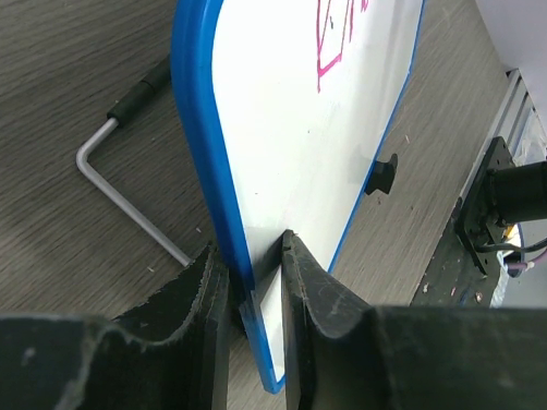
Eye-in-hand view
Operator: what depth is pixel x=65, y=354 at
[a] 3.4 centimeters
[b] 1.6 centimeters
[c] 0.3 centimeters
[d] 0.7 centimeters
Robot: a
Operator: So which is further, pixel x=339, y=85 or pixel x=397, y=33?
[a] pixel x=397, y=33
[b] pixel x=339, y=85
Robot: a
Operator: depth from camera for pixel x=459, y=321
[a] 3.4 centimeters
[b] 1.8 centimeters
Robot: a
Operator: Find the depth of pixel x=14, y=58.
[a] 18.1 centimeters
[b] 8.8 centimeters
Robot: a
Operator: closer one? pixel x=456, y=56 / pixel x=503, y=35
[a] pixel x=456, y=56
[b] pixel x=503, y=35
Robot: a
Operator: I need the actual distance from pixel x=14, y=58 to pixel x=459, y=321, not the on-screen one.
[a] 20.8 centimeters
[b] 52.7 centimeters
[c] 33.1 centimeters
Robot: a
